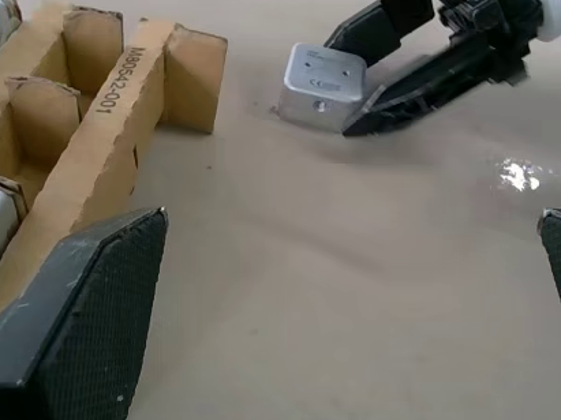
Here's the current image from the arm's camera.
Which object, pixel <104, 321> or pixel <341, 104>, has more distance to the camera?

Farther: pixel <341, 104>

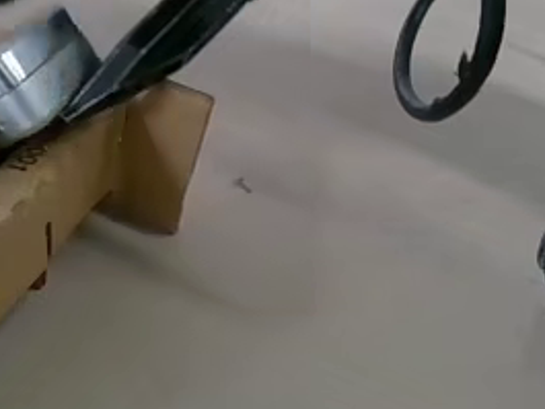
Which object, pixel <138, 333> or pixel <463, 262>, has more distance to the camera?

Farther: pixel <463, 262>

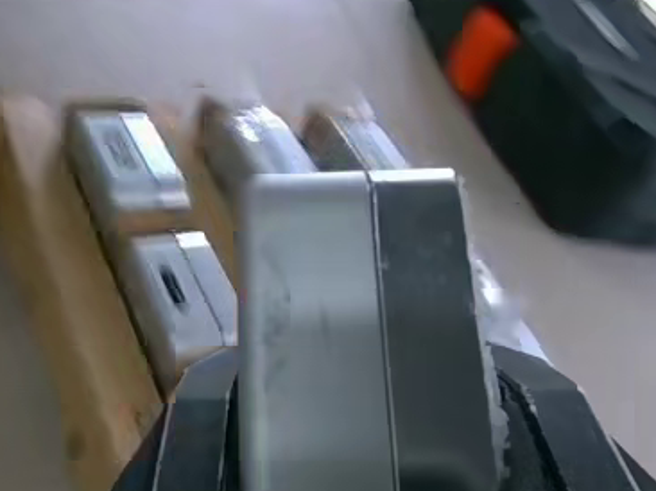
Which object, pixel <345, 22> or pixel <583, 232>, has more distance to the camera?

Farther: pixel <345, 22>

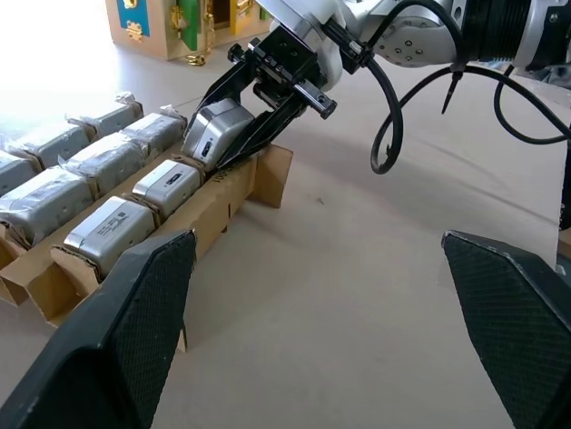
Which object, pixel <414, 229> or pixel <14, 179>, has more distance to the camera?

Farther: pixel <414, 229>

